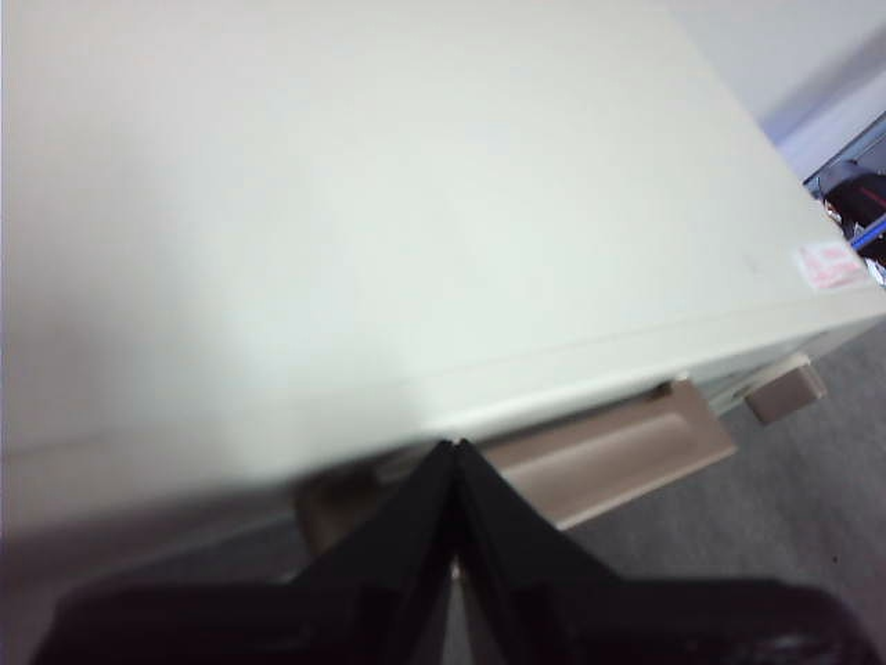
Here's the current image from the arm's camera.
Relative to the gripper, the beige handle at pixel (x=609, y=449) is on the right.
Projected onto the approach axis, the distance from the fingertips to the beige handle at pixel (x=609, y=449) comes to 35 mm.
